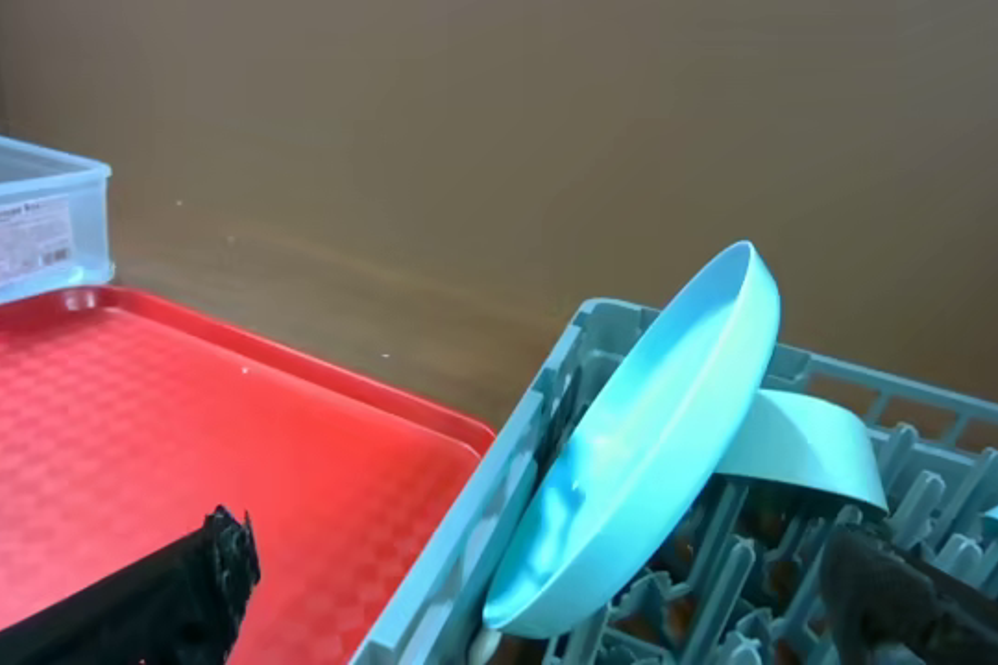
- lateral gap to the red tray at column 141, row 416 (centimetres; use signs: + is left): +26.1
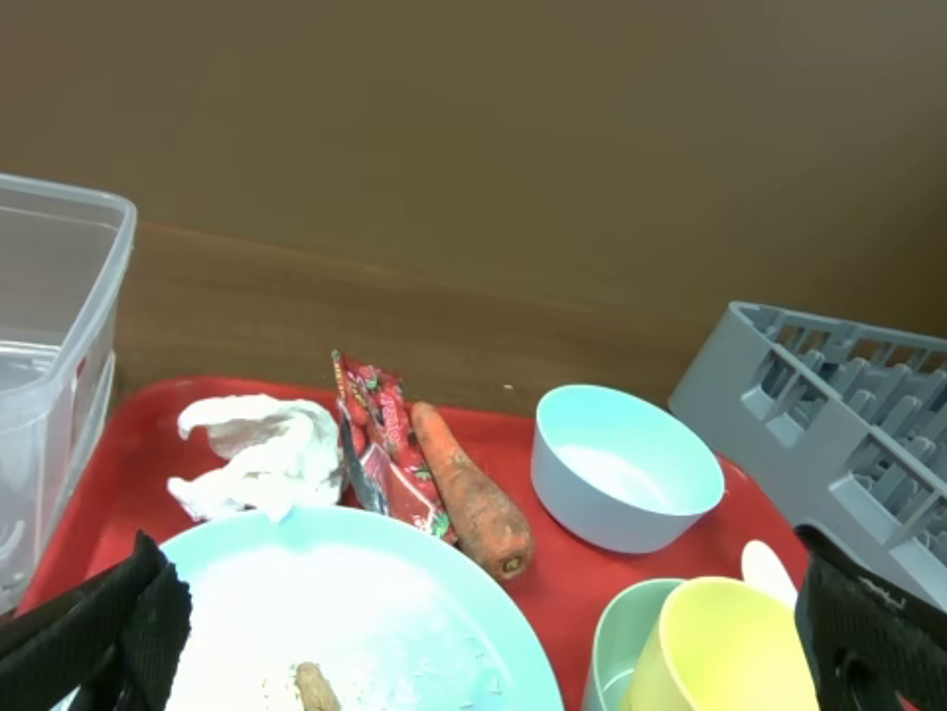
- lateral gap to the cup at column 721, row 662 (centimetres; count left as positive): -8.8
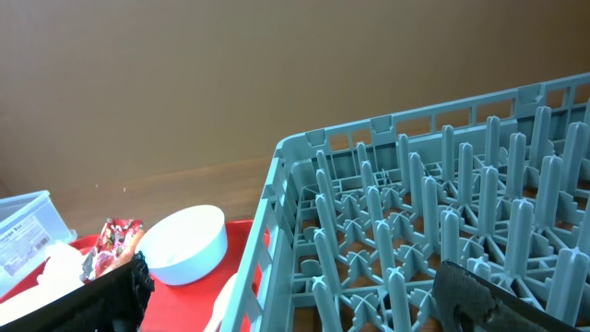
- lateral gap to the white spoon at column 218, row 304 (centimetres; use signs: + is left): +8.0
